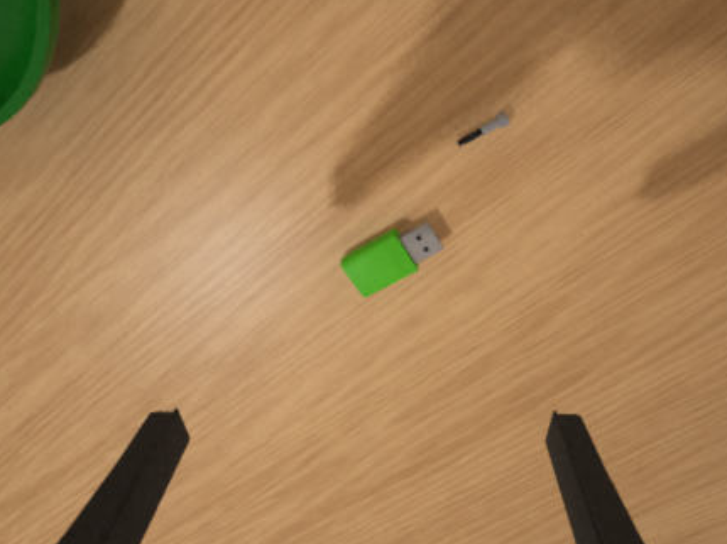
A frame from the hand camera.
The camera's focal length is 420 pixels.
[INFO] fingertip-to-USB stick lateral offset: 4 millimeters right
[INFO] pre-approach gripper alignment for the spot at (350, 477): 17 millimeters left, then 120 millimeters down
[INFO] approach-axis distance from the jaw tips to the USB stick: 61 millimeters
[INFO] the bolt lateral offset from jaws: 35 millimeters right
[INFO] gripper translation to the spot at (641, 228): 97 millimeters right, then 15 millimeters up, then 72 millimeters forward
